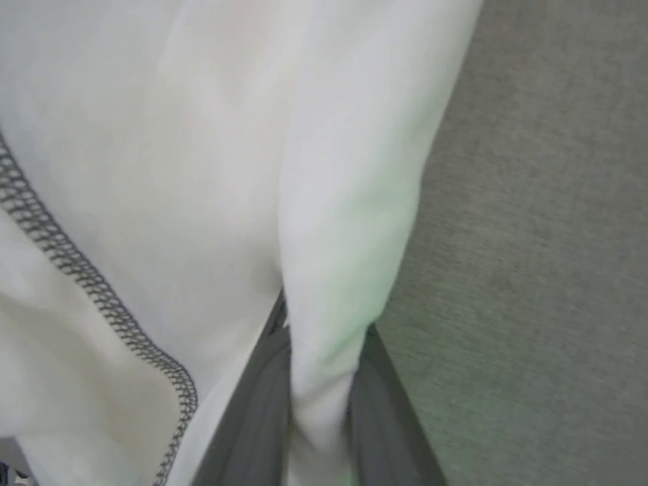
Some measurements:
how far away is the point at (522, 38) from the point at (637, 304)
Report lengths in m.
0.099 metres.
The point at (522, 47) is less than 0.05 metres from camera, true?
No.
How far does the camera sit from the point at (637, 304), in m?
0.108 metres.
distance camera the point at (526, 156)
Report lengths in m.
0.113 metres.
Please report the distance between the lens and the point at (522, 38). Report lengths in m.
0.116 metres.
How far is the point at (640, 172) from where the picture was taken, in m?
0.112 metres.
